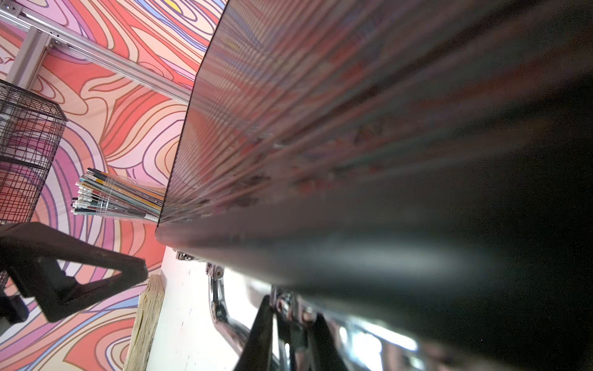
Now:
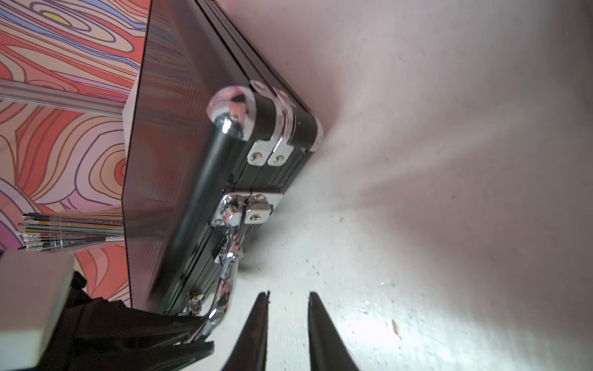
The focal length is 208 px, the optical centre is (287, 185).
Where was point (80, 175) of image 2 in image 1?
[150, 151]
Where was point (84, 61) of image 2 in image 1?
[184, 51]
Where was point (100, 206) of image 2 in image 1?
[155, 183]
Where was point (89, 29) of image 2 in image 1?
[195, 19]
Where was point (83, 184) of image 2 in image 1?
[149, 160]
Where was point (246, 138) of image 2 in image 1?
moved
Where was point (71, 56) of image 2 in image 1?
[175, 44]
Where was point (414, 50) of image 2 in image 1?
out of view
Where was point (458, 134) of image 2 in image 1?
out of view
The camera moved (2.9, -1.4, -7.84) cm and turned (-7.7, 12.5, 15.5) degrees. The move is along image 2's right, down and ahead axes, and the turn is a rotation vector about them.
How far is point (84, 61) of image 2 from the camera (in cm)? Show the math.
Same point in image 1: (184, 51)
Lens distortion: small, but non-square pixels can throw off triangulation
Estimated depth ≈ 49.0 cm
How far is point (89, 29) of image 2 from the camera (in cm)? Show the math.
Same point in image 1: (195, 19)
Lens distortion: small, but non-square pixels can throw off triangulation
Estimated depth ≈ 41.6 cm
